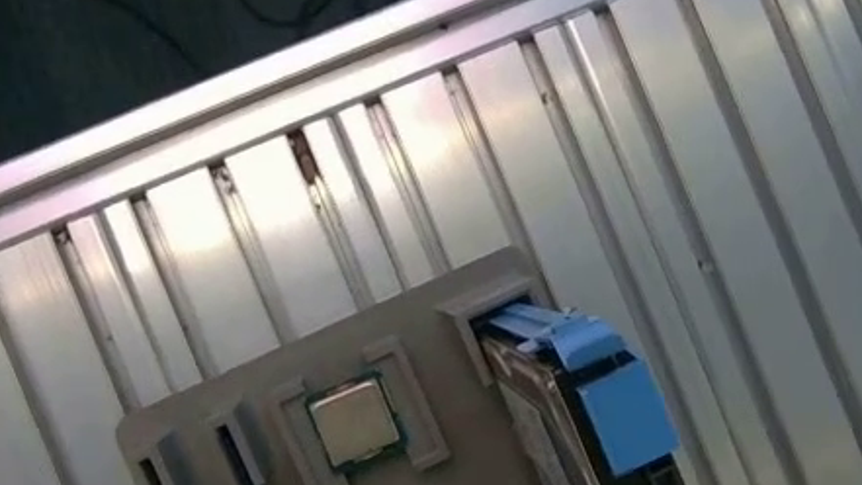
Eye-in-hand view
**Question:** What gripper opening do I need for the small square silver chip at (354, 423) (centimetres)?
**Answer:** Approximately 3.4 cm.

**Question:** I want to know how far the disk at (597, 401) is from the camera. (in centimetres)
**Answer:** Approximately 20.9 cm.

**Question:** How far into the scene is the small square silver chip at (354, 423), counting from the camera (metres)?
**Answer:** Approximately 0.345 m.

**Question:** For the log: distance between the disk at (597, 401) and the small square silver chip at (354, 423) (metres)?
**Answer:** Approximately 0.157 m.

